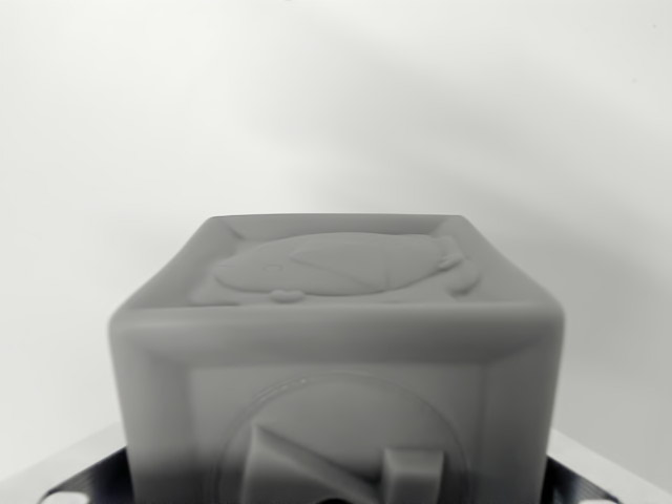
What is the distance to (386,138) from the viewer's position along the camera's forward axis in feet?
0.69

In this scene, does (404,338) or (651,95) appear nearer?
(404,338)

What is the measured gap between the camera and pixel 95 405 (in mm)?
241

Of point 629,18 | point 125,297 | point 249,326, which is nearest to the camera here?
point 249,326

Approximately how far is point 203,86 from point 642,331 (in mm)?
208

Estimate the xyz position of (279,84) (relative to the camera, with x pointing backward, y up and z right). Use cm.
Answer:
(-20.3, 6.5, -2.5)

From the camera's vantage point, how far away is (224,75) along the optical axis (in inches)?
7.97

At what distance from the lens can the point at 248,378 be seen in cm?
6.9

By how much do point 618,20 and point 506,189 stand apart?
7.2cm

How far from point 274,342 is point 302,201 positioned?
0.15m

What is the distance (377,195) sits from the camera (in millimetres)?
215

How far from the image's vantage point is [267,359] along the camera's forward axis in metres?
0.07

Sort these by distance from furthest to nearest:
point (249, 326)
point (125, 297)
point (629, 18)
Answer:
point (125, 297)
point (629, 18)
point (249, 326)

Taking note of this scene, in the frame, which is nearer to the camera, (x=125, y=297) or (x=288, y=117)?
(x=288, y=117)

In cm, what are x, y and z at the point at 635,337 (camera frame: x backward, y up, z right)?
(-23.1, -3.6, 12.6)

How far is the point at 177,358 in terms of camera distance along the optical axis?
68 millimetres

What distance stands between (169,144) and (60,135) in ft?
0.14

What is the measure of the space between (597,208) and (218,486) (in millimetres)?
192

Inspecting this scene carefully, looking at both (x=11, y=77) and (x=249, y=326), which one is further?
(x=11, y=77)

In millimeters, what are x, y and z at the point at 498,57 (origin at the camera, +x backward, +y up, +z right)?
(-201, 74, 58)

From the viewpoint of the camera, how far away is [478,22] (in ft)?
0.65

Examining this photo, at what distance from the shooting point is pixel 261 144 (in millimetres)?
209

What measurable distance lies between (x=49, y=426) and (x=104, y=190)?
11.5cm
